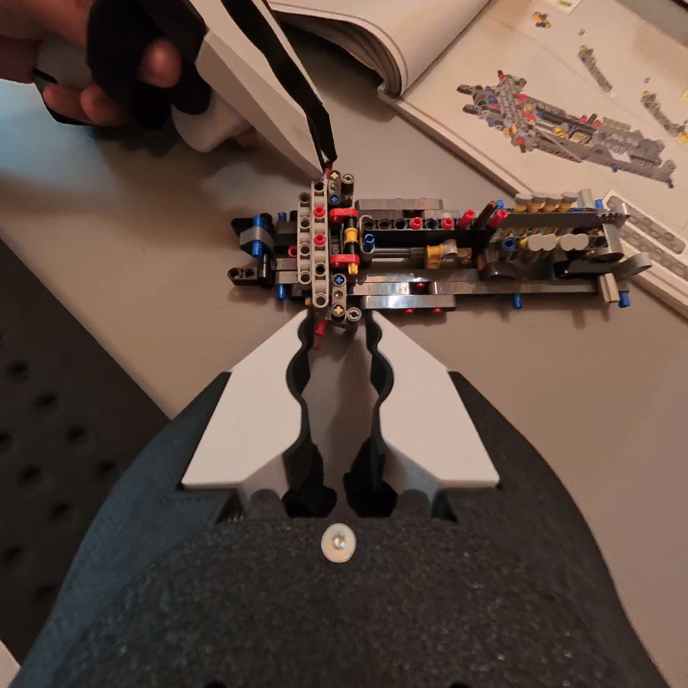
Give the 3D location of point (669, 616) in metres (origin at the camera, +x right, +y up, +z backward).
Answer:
(0.167, -0.140, -0.148)

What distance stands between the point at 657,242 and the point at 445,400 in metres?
0.219

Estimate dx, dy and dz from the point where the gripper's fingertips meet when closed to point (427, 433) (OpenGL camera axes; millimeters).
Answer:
(22, -38, 78)

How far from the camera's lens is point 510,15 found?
0.706 feet

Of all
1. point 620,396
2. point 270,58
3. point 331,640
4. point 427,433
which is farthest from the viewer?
point 620,396

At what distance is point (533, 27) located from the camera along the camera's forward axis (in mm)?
214

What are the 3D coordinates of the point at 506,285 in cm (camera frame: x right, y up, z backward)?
(9.6, 3.4, -16.9)

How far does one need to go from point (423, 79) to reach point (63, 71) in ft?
0.691

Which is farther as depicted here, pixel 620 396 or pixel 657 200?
pixel 657 200

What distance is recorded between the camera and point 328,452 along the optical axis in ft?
0.513

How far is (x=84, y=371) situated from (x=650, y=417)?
308 mm

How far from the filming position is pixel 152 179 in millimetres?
182

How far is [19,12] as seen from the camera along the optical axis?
114mm

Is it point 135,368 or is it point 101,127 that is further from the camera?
point 101,127

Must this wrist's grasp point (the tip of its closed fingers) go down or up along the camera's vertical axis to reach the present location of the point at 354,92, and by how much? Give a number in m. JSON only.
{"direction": "up", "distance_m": 0.160}

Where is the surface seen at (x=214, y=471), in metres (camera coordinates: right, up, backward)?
(-0.029, -0.029, -0.065)

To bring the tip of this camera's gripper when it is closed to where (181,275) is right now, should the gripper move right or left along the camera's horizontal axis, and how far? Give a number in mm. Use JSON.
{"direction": "left", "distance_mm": 95}

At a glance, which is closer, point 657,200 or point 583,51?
point 657,200

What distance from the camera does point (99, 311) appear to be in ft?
0.539

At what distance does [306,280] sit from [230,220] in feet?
0.236

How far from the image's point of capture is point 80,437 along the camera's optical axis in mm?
132

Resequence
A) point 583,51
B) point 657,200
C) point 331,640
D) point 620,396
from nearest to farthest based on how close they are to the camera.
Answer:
point 331,640
point 620,396
point 657,200
point 583,51

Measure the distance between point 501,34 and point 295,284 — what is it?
0.245m

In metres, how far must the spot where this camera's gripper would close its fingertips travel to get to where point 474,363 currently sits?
0.084

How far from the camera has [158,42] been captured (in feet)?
0.370

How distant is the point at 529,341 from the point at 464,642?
0.170 meters

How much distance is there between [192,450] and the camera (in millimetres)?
70
